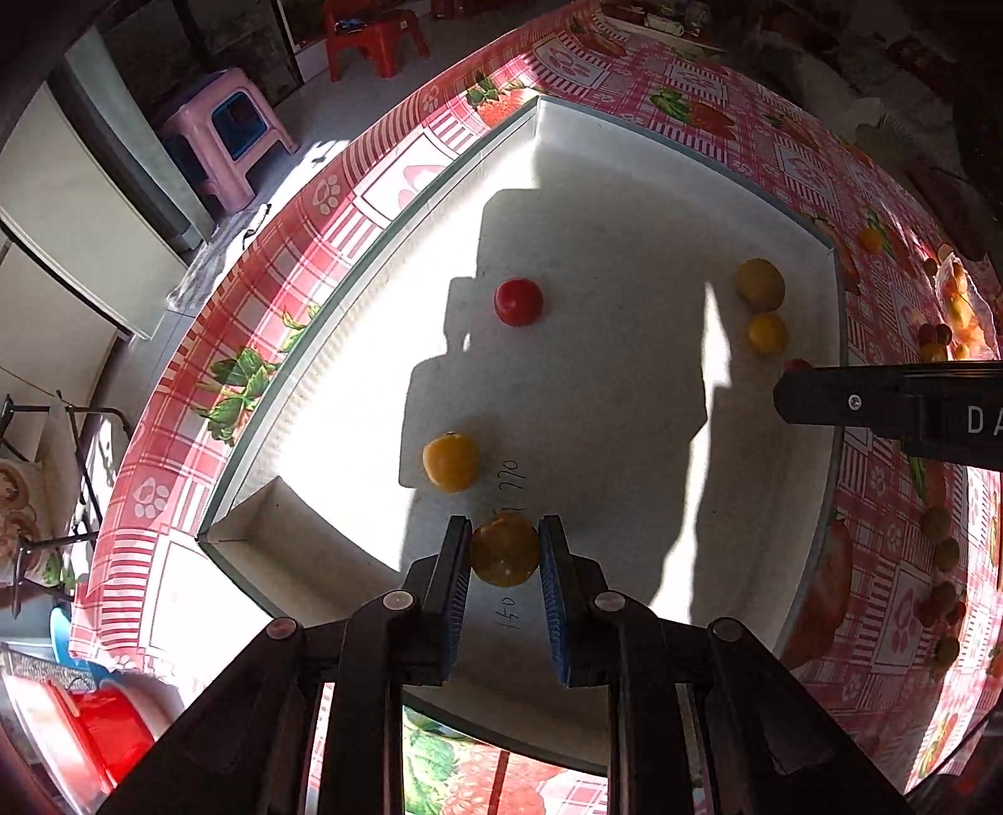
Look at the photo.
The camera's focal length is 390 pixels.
Moving the greenish-yellow fruit at (760, 284) over to the yellow fruit at (450, 462) requires a horizontal shift in the frame to the left.
Left/right direction to push the orange fruit at (505, 549) to the greenish-yellow fruit at (760, 284): right.
In image terms, the vertical direction the orange fruit at (505, 549) must move to reach the greenish-yellow fruit at (760, 284) is up.
Left/right direction to push the yellow fruit at (450, 462) to the white tray at (627, 145): right.
the depth move for the orange fruit at (505, 549) to reach the white tray at (627, 145), relative to the camera, is farther
The vertical direction in the picture that takes the yellow fruit at (450, 462) to the greenish-yellow fruit at (760, 284) is up.
